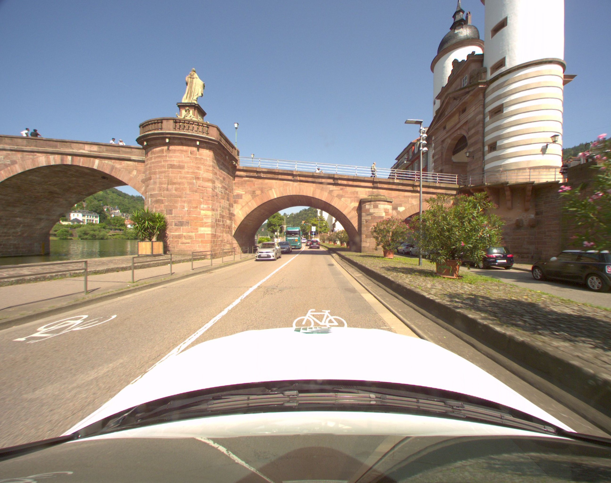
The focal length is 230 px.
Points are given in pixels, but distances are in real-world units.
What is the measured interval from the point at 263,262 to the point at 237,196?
319 inches

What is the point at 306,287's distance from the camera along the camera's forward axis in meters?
7.46

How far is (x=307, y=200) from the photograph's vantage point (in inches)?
912

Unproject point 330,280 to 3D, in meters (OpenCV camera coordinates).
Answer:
(0.81, 1.53, 8.88)

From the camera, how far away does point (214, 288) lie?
7519 mm

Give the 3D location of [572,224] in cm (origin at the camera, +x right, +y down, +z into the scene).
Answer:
(319, -18, 277)

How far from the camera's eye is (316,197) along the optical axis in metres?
20.9

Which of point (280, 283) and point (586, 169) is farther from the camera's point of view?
point (280, 283)

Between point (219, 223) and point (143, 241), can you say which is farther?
point (219, 223)

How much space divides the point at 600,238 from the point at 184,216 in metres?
18.2

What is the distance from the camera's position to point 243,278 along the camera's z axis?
9.47m

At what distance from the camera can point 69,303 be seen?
5.29 metres

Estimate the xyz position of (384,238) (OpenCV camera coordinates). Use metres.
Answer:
(5.00, -0.12, 15.36)

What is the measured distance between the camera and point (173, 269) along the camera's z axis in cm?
1133

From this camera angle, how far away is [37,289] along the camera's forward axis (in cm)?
648

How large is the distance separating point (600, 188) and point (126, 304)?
8724 mm

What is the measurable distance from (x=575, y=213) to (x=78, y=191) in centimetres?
4065

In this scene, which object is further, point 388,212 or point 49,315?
point 388,212

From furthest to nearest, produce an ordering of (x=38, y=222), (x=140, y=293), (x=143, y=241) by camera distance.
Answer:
(x=38, y=222) > (x=143, y=241) > (x=140, y=293)

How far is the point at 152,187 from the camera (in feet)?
53.4

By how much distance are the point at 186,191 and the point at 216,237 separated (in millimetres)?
3857

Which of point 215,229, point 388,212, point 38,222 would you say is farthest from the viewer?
point 38,222

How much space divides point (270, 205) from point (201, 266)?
1159 cm
